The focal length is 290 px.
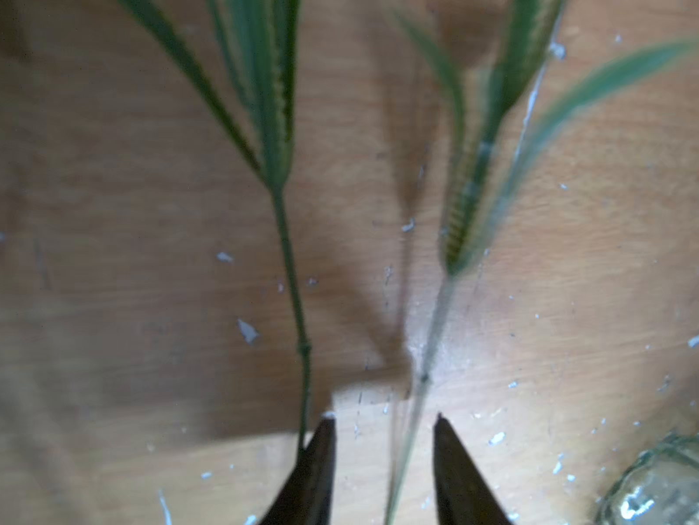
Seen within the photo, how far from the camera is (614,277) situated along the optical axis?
0.334 feet

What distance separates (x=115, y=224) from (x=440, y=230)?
0.082 meters

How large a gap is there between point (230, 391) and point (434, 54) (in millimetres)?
103

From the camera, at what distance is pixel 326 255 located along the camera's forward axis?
83 mm

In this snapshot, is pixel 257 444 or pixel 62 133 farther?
pixel 257 444

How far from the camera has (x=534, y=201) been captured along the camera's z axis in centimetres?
8.8

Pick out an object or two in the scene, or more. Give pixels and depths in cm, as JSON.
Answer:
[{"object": "thin blurred stalk", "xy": [421, 401], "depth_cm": 10.3}]

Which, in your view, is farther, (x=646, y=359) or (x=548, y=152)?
(x=646, y=359)

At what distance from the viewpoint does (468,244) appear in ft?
0.290

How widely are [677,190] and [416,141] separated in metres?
0.103

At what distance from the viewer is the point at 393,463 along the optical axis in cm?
11.0

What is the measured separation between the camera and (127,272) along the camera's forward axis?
76 mm

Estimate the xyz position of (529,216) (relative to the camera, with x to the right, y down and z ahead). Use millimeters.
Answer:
(58, -14, 89)

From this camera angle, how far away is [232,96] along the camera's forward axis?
0.069 meters

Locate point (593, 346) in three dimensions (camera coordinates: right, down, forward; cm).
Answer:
(10.0, 3.2, 11.0)

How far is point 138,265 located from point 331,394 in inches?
2.48

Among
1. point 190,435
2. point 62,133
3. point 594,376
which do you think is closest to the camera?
point 62,133

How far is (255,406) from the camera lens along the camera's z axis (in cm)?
9.3
